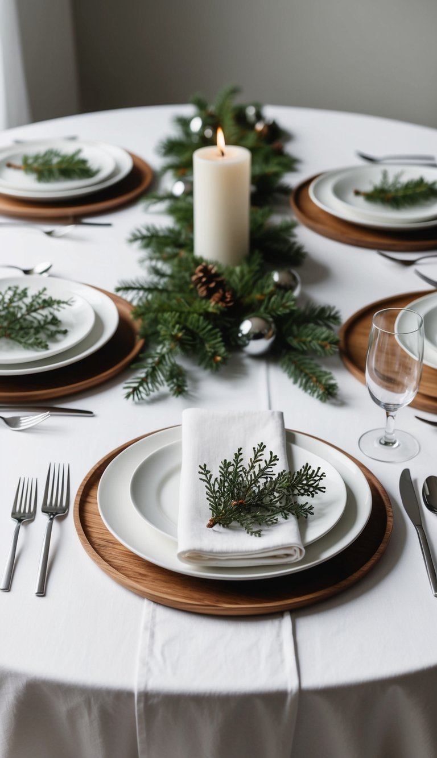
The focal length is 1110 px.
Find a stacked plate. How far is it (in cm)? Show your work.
Position in the image: (159, 491)
Edges: (97, 497), (370, 509)
Apparent size = √((370 - 97)² + (509 - 497)²) = 273 px
Actual size ≈ 28.2 cm
Distance from the camera = focal length × actual size / apparent size = 1110 × 28.2 / 273 = 114.7 cm
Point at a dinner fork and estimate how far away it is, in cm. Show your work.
Position in the image: (53, 510)
Edges: (38, 595), (59, 463)
Apparent size = √((59 - 38)² + (595 - 463)²) = 134 px
Actual size ≈ 14.3 cm
Distance from the camera = focal length × actual size / apparent size = 1110 × 14.3 / 134 = 118.5 cm
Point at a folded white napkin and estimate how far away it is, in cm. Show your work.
Position in the image: (193, 498)
Edges: (222, 411), (236, 564)
Apparent size = √((236 - 222)² + (564 - 411)²) = 154 px
Actual size ≈ 15.6 cm
Distance from the camera = focal length × actual size / apparent size = 1110 × 15.6 / 154 = 112.4 cm
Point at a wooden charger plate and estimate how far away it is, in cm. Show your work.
Position in the image: (231, 591)
Edges: (87, 553), (370, 568)
Apparent size = √((370 - 87)² + (568 - 553)²) = 283 px
Actual size ≈ 27.7 cm
Distance from the camera = focal length × actual size / apparent size = 1110 × 27.7 / 283 = 108.6 cm
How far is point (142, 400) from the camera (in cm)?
137.2
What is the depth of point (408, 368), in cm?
121.4
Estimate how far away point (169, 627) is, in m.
1.05
